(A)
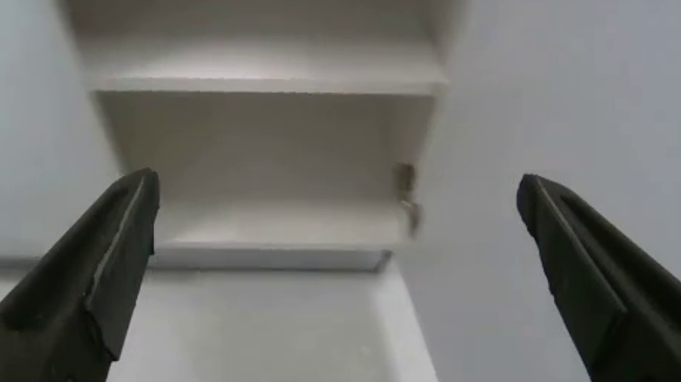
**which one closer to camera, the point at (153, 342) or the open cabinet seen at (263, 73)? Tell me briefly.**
The open cabinet seen at (263, 73).

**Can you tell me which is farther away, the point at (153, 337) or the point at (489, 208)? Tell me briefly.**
The point at (153, 337).

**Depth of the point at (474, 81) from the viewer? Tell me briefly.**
481 millimetres or so.

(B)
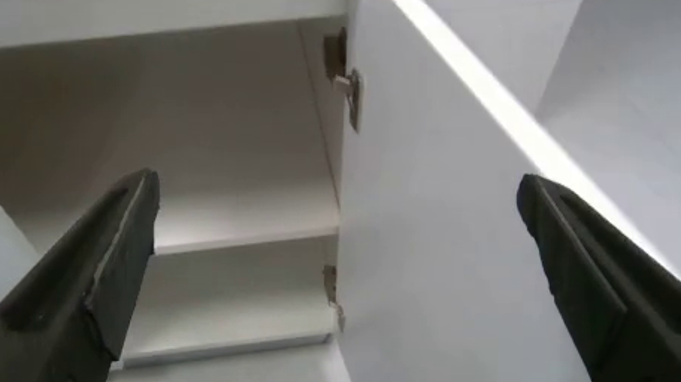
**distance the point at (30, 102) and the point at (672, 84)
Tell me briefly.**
1799 millimetres or so.

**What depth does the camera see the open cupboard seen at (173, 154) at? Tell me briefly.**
Estimated at 714 millimetres.

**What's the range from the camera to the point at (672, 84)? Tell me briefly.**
Depth: 1631 millimetres.

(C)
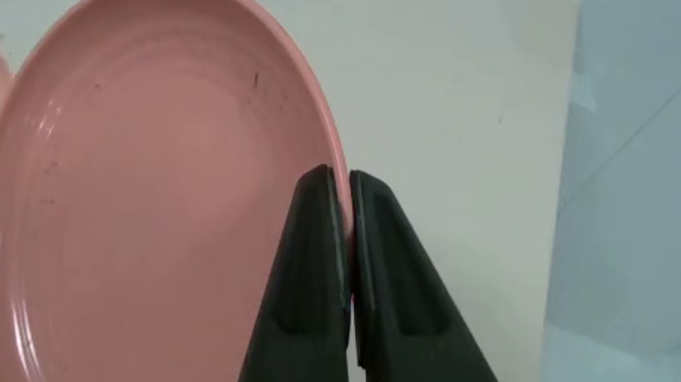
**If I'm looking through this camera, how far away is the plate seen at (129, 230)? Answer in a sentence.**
I'd estimate 164 millimetres.

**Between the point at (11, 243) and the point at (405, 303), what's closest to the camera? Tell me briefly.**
Looks like the point at (405, 303).

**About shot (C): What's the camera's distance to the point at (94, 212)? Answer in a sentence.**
The depth is 170 millimetres.

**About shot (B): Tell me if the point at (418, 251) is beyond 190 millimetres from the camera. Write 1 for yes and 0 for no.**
1

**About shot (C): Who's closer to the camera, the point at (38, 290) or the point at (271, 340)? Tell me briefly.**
Should be the point at (271, 340).

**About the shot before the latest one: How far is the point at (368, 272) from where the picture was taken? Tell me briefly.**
Roughly 574 millimetres from the viewpoint.

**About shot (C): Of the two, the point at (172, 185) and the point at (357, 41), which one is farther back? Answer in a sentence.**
The more distant is the point at (357, 41).

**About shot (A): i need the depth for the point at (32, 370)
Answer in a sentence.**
The camera is 65 millimetres from the point at (32, 370).

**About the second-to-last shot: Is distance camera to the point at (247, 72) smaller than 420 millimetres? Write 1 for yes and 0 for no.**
0

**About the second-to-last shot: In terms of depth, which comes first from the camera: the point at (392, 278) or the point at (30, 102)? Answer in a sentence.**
The point at (392, 278) is closest.

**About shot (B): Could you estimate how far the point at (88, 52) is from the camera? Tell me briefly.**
Maybe 838 millimetres.

